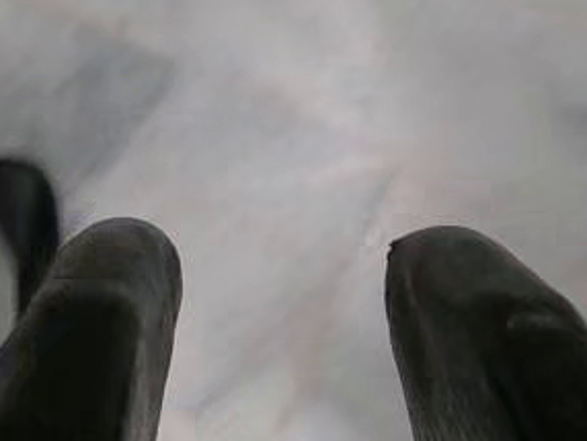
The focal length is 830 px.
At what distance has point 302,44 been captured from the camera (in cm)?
63.8

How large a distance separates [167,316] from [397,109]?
58.5 cm

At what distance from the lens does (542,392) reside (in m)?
0.066

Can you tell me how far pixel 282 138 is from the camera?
644 millimetres

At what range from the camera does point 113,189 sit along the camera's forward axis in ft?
2.050

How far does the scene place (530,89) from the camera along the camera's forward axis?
0.662 m

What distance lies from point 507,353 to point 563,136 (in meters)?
0.634

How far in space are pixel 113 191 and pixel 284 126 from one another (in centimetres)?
14.0

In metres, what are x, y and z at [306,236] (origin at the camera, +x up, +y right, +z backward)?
(-0.012, 0.008, -0.651)

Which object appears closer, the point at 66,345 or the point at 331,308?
the point at 66,345

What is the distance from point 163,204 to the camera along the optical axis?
2.050ft

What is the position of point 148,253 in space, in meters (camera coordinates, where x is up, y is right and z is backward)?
(-0.003, -0.016, -0.089)

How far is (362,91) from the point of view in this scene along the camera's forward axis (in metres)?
0.651

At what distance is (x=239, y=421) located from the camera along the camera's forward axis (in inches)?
26.09

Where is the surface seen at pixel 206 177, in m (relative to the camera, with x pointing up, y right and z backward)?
(0.034, -0.069, -0.638)

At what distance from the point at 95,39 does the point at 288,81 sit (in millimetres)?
149

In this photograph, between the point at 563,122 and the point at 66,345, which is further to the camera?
the point at 563,122

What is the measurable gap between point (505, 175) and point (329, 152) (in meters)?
0.140

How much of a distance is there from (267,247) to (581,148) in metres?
0.259

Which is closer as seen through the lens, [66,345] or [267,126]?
[66,345]

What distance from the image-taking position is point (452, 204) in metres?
0.660
